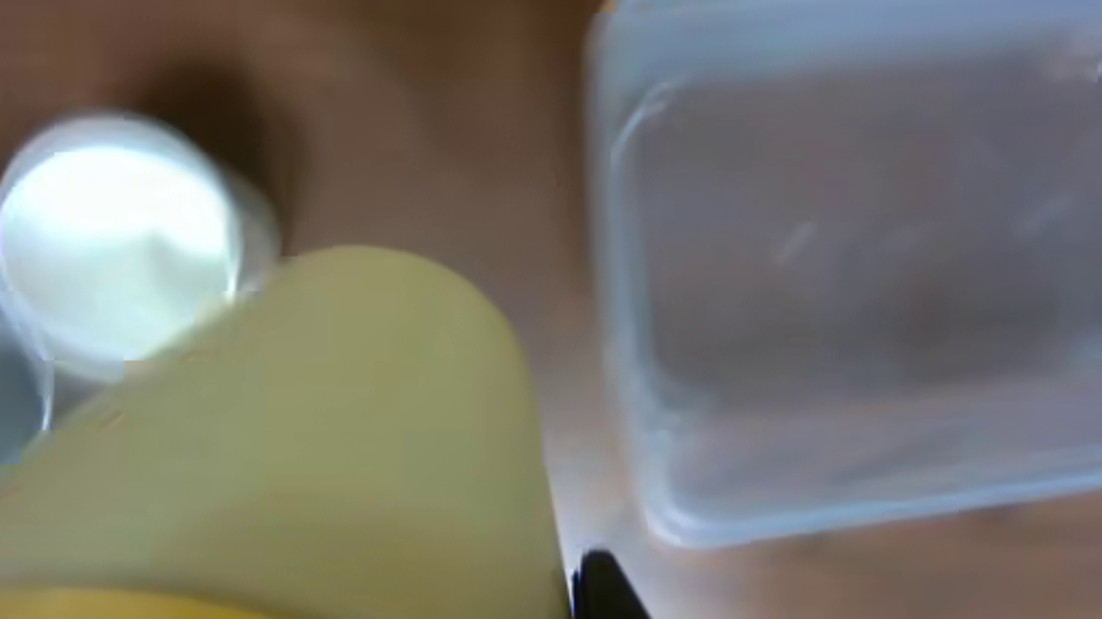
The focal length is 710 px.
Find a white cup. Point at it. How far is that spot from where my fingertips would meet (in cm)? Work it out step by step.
Where the fingertips would meet: pixel (539, 585), depth ≈ 9.5 cm
White cup: pixel (120, 237), depth ≈ 24.5 cm
Ahead = object depth - fingertip depth = 24.5 - 9.5 = 15.0 cm
Right of the fingertips ≈ -14.8 cm
Down from the fingertips ≈ -6.8 cm
Distance = √(ahead² + right² + down²) = √(15.0² + (-14.8)² + (-6.8)²) = 22.1 cm
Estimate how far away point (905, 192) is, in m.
0.327
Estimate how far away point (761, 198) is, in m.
0.323
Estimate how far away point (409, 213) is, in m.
0.311
